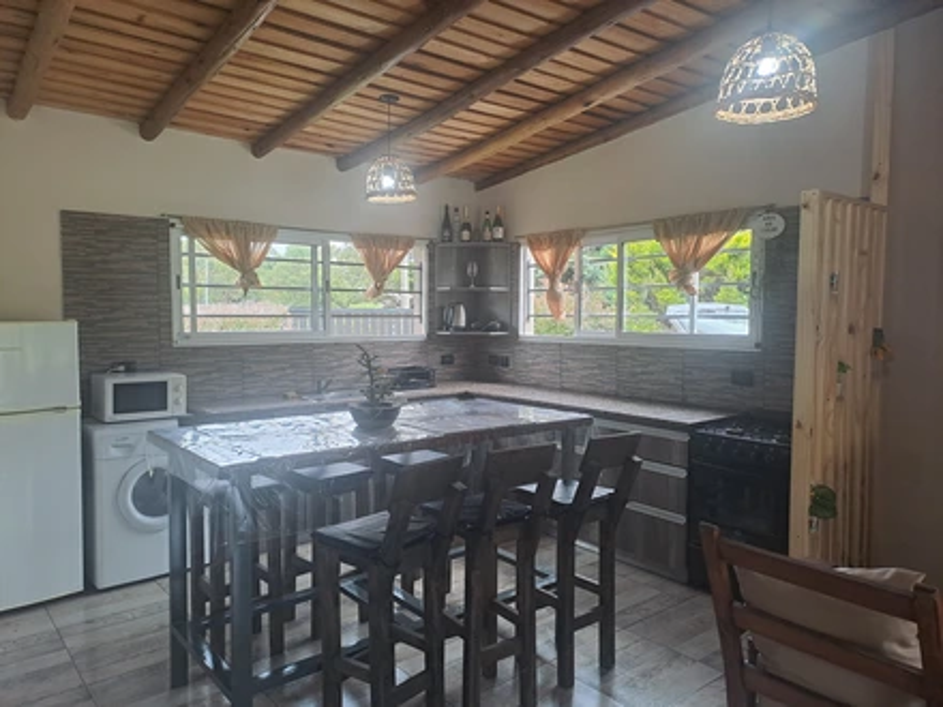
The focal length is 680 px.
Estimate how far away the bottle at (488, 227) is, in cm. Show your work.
Opposite edges: (486, 210), (487, 241)
True size ≈ 25.8 cm
Size in pixels = √((487 − 486)² + (241 − 210)²) = 31 px
Distance = focal length × true size ÷ size in pixels = 680 × 25.8 ÷ 31 = 565.9 cm
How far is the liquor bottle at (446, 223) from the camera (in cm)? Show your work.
Opposite edges: (446, 204), (446, 242)
True size ≈ 31.0 cm
Size in pixels = 242 − 204 = 38 px
Distance = focal length × true size ÷ size in pixels = 680 × 31.0 ÷ 38 = 554.7 cm
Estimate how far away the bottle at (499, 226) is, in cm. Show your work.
Opposite edges: (497, 207), (498, 240)
True size ≈ 27.5 cm
Size in pixels = √((498 − 497)² + (240 − 207)²) = 33 px
Distance = focal length × true size ÷ size in pixels = 680 × 27.5 ÷ 33 = 566.7 cm
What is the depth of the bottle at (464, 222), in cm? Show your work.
Opposite edges: (465, 206), (465, 242)
True size ≈ 29.9 cm
Size in pixels = 242 − 206 = 36 px
Distance = focal length × true size ÷ size in pixels = 680 × 29.9 ÷ 36 = 564.8 cm
